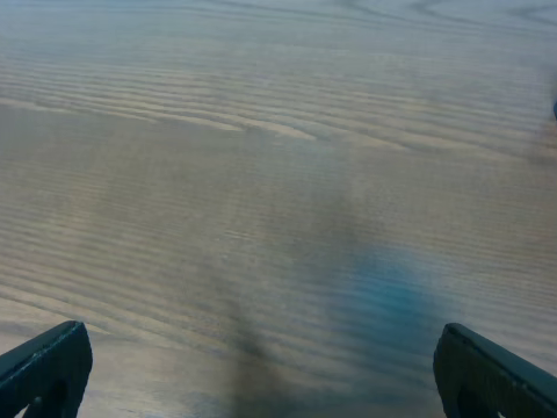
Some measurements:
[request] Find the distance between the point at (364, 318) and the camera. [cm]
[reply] 21.4 cm
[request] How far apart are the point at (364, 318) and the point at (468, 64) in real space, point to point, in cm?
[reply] 29.0 cm
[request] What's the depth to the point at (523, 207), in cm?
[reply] 26.4 cm
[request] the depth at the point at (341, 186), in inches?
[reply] 10.9 in
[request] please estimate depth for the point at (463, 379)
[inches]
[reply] 3.3 in
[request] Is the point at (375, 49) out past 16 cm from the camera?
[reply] yes
